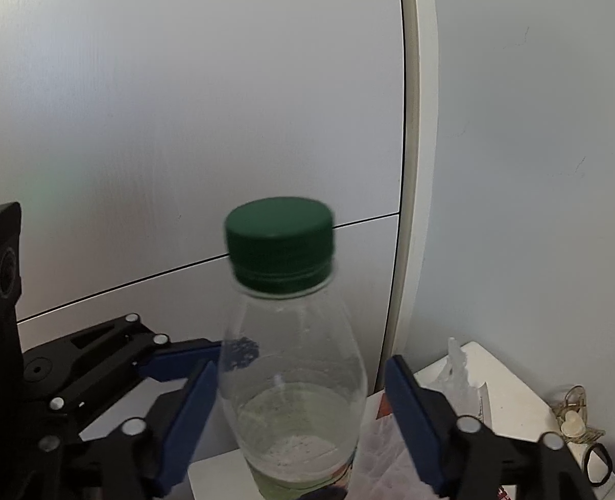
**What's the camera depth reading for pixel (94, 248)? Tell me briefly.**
The distance from the camera to pixel (94, 248) is 0.257 meters.

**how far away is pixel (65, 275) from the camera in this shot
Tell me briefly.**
From the viewpoint of this photo, pixel (65, 275) is 0.247 meters away.

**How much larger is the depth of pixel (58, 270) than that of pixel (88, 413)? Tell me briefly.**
The front-to-back separation from pixel (88, 413) back to pixel (58, 270) is 0.165 meters.

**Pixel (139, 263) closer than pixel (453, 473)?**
Nope

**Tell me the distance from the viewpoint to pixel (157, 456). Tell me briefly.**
The distance from the camera to pixel (157, 456) is 0.061 meters.

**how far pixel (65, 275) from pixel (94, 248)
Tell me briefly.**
The straight-line distance between pixel (65, 275) and pixel (94, 248) is 0.045 meters.

